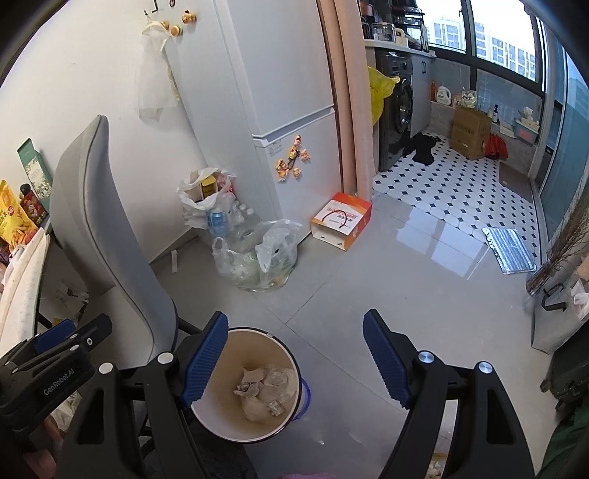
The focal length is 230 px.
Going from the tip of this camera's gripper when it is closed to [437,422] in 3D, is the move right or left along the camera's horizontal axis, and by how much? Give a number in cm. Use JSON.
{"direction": "right", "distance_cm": 3.9}

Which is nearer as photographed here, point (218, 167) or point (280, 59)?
point (280, 59)

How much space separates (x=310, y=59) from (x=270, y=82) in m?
0.245

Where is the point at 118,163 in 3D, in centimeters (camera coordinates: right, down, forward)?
(-83.3, -42.3, 76.8)

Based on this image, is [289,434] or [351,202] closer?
[289,434]

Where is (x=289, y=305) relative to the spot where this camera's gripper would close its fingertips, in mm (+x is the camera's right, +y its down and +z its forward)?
(-23, 182, 790)

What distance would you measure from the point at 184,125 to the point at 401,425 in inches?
61.64

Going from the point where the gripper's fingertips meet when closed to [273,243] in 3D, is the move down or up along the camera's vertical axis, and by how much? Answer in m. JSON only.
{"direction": "up", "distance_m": 0.070}

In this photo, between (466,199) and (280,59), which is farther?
(466,199)

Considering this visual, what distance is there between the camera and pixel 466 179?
127.8 cm

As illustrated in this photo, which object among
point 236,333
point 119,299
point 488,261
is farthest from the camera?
point 488,261

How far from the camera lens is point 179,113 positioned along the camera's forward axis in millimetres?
853

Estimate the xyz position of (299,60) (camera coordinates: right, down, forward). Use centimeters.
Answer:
(1.7, -69.5, 59.9)

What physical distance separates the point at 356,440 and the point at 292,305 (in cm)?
59.0

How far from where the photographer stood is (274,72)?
56.5 cm

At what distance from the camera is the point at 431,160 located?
4.922ft

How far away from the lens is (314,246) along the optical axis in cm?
110.8

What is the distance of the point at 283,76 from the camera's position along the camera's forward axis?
0.599m

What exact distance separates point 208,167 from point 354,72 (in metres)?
0.820

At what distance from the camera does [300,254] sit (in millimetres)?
1090

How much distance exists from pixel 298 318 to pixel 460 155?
6.576 ft

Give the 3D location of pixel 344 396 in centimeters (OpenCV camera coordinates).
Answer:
(17.1, 48.7, 64.5)

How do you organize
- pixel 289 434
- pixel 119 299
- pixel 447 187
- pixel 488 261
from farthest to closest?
pixel 447 187 > pixel 488 261 > pixel 289 434 > pixel 119 299

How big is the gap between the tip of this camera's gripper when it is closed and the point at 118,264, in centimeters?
36.4

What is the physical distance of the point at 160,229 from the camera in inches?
44.17

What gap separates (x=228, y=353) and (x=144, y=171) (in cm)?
96.6

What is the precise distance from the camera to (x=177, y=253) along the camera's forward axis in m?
1.233
